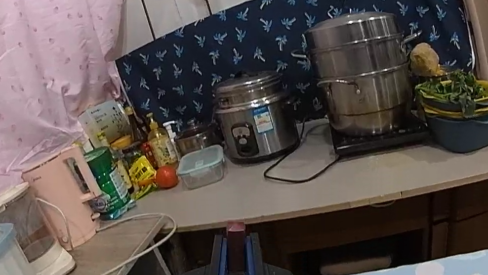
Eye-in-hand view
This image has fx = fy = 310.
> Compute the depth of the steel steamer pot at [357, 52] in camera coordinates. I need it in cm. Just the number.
68.5
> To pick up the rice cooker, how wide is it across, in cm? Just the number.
23.3
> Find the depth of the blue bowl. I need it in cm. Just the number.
59.9
